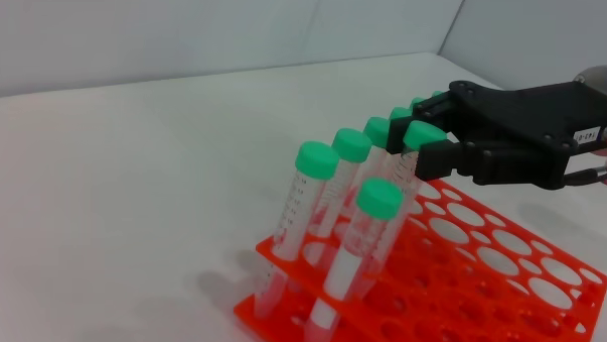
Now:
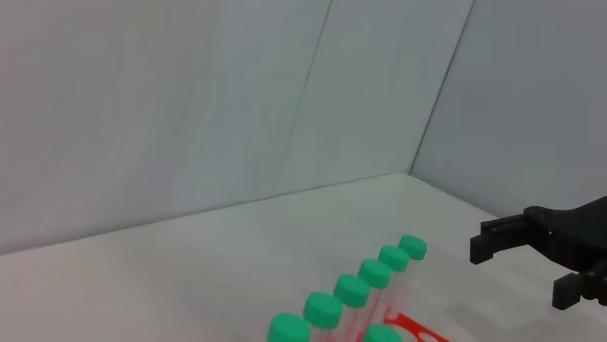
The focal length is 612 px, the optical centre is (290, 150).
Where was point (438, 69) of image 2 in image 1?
out of view
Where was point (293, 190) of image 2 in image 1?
[318, 59]
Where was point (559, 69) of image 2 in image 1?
out of view
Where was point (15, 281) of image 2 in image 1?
[40, 119]
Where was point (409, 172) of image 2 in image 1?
[438, 52]
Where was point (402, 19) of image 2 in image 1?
out of view
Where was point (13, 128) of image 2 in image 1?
out of view
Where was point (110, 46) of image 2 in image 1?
out of view
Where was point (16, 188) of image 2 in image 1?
[39, 24]
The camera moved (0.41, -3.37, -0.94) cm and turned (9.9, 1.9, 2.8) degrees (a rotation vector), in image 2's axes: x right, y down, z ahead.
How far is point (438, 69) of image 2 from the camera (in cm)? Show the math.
In image 1: out of view, so can't triangulate
Estimated depth ≈ 99.0 cm
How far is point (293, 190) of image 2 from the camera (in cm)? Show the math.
In image 1: (318, 59)
Lens distortion: small
Corrected for the turn = (318, 59) rotated by (-9.9, -1.9, -2.8) degrees = (296, 165)
Disparity in y = 165 − 190 = -25 px
Pixels from centre = 165 − 150 = 15 px
Depth = (focal length × move down − pixels from centre × move ahead) ÷ disparity = (612 × (-3.37) − 15 × (-0.94)) ÷ (-25) = (-2062.44 − (-14.1)) ÷ (-25) = -2048.34 ÷ (-25) = 81.9 cm
